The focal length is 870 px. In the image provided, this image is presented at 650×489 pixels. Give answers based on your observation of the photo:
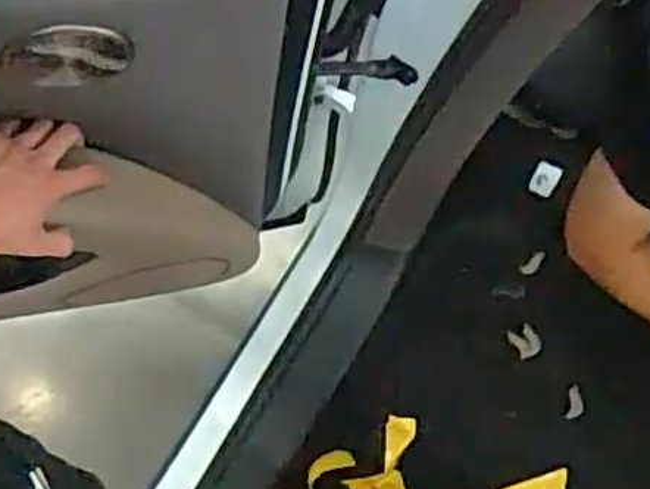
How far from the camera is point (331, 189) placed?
114.5 centimetres

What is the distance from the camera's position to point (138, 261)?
0.911 m

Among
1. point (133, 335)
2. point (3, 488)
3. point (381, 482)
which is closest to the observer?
point (3, 488)

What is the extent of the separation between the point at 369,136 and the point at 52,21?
1.967ft

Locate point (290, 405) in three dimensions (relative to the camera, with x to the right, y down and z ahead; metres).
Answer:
(-0.046, 0.209, 1.124)

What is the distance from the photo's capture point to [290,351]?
3.757ft

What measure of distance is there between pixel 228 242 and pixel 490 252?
44.5cm

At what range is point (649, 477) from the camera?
117.4 centimetres

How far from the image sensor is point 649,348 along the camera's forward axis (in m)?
1.177

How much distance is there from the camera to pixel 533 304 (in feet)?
3.981

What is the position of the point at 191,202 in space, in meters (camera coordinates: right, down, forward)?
(-0.133, -0.041, 0.862)

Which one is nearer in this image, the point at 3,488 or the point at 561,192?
the point at 3,488

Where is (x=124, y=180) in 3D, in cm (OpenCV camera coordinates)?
(-18.2, -5.8, 77.7)

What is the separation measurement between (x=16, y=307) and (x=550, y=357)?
0.698 meters

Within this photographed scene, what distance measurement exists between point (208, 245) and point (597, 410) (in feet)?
1.948

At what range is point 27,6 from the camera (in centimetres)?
50.2

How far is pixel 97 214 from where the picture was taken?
29.46 inches

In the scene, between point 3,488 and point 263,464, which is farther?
point 263,464

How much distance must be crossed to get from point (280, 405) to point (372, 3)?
52.0 cm

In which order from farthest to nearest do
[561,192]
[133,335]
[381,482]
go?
[133,335], [561,192], [381,482]

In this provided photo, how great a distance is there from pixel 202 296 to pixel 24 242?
84.6 centimetres

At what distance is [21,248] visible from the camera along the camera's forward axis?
0.685 meters
